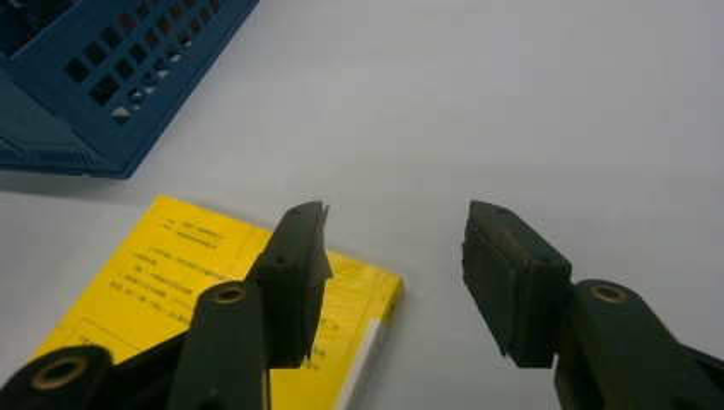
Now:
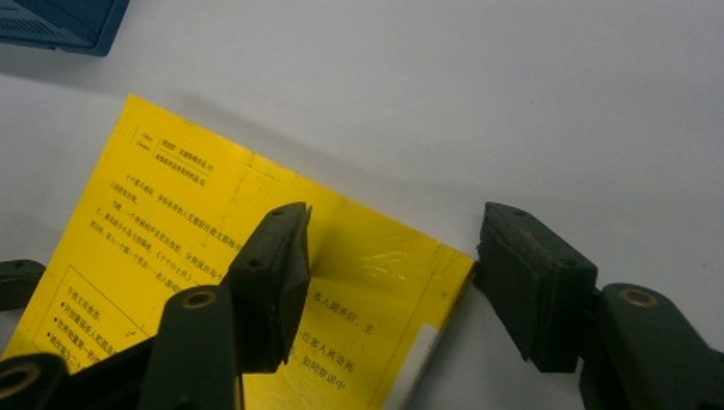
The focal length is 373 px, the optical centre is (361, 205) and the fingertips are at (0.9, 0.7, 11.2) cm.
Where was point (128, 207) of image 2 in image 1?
[148, 269]
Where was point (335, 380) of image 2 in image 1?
[313, 364]
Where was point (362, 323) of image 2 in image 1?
[331, 321]
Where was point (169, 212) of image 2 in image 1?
[184, 269]
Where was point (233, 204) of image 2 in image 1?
[237, 258]
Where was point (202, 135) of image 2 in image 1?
[216, 218]
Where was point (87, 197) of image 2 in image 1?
[111, 265]
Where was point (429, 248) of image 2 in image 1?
[372, 271]
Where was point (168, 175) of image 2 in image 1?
[185, 244]
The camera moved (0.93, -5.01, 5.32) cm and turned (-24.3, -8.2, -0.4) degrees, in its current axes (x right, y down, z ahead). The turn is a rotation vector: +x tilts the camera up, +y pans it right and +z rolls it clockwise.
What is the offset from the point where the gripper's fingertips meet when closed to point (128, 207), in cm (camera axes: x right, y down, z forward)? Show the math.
Match in image 1: (148, 269)
Lens distortion: small
Without the rotation = (148, 269) rotated by (24.3, 8.2, 0.4) degrees = (211, 108)
Shift in y = 108 - 207 = -99 px
Pixels from centre = 108 - 205 = -97 px
Depth = (focal length * move down - pixels from centre * move ahead) / shift = (373 * (-5.01) - (-97) * 5.32) / (-99) = (-1868.73 - (-516.04)) / (-99) = -1352.69 / (-99) = 13.7 cm
Right of the camera = (x - centre x) * depth / focal length = (128 - 361) * 13.7 / 373 = -8.6 cm
Down from the camera = (y - centre y) * depth / focal length = (207 - 205) * 13.7 / 373 = 0.1 cm
From the fingertips = (right, down, depth) - fingertips = (-8.6, 0.1, 13.7) - (0.9, 0.7, 11.2) = (-9.5, -0.6, 2.5) cm
If I closed now, would that point be between the fingertips? no
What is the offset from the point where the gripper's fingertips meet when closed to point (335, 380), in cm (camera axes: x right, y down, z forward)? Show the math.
Match in image 1: (313, 364)
Lens distortion: small
Without the rotation = (313, 364) rotated by (24.3, 8.2, 0.4) degrees = (369, 196)
Shift in y = 196 - 380 = -184 px
Pixels from centre = 196 - 205 = -9 px
Depth = (focal length * move down - pixels from centre * move ahead) / shift = (373 * (-5.01) - (-9) * 5.32) / (-184) = (-1868.73 - (-47.88)) / (-184) = -1820.85 / (-184) = 9.9 cm
Right of the camera = (x - centre x) * depth / focal length = (335 - 361) * 9.9 / 373 = -0.7 cm
Down from the camera = (y - centre y) * depth / focal length = (380 - 205) * 9.9 / 373 = 4.6 cm
From the fingertips = (right, down, depth) - fingertips = (-0.7, 4.6, 9.9) - (0.9, 0.7, 11.2) = (-1.6, 3.9, -1.3) cm
If I closed now, would that point be between the fingertips? no
